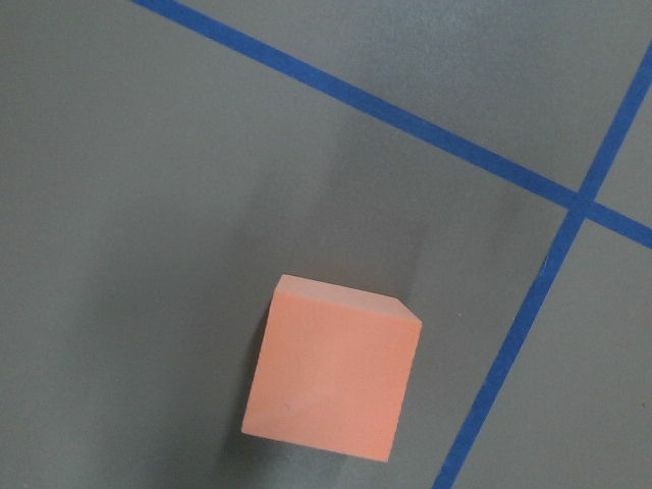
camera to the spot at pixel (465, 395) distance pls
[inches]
about 10.2 in
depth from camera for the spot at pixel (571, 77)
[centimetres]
about 25.1 cm
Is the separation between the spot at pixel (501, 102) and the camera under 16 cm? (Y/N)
N
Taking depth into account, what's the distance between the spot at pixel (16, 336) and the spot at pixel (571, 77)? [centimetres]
about 32.5 cm
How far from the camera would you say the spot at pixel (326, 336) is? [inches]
about 7.6 in
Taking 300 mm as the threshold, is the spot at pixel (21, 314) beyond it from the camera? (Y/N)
N
